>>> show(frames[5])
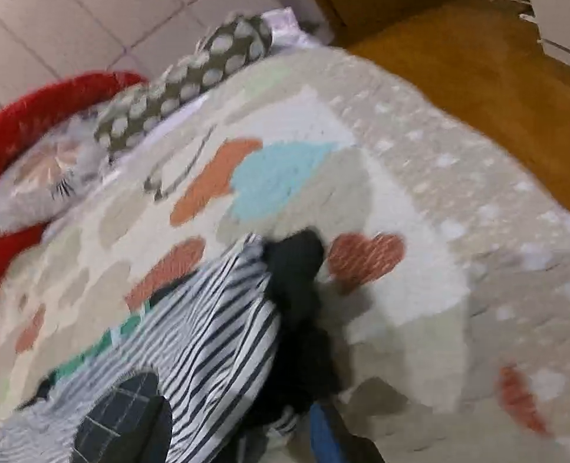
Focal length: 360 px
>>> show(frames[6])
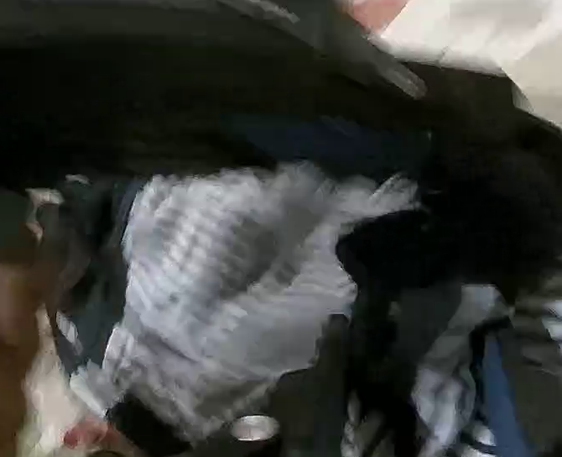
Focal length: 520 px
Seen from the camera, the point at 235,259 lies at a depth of 19.4 cm.
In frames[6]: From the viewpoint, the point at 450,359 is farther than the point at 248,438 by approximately 4.0 cm.
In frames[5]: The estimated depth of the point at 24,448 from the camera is 21.4 cm.
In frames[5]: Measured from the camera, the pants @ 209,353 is 15.0 cm away.
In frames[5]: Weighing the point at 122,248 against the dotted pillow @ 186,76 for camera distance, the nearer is the point at 122,248.
